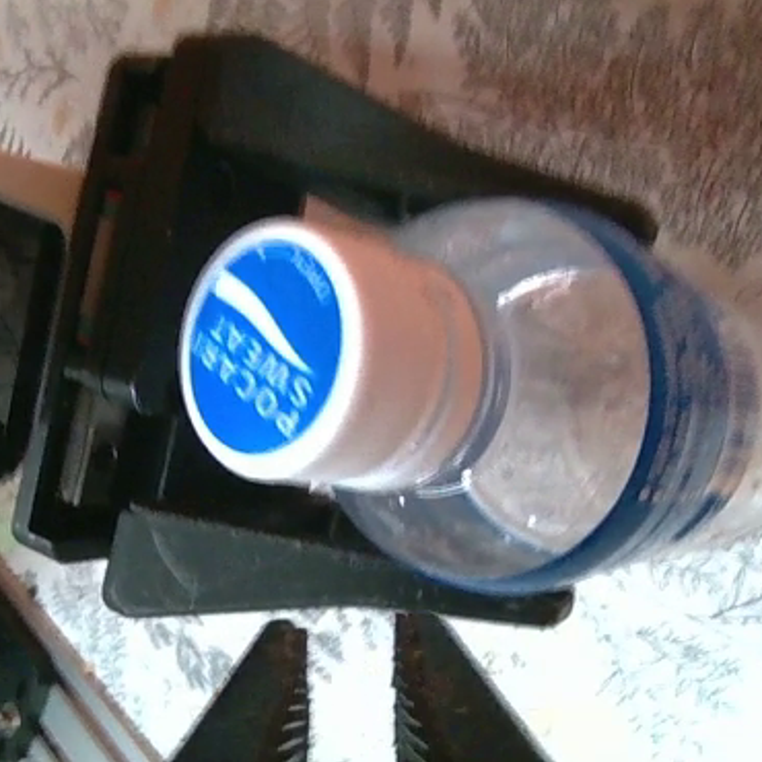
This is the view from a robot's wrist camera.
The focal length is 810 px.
**Question:** Quick check: width of the cap at x=328, y=347? Use mm. Leave out the unit.
**Answer:** 36

**Question:** The bottle at x=522, y=404 and the cap at x=328, y=347: which is further from the camera?
**Answer:** bottle

**Question:** Roughly how far is the bottle at x=522, y=404 from the cap at x=328, y=347 in the actual scene? Use mm. Leave out the unit.
**Answer:** 34

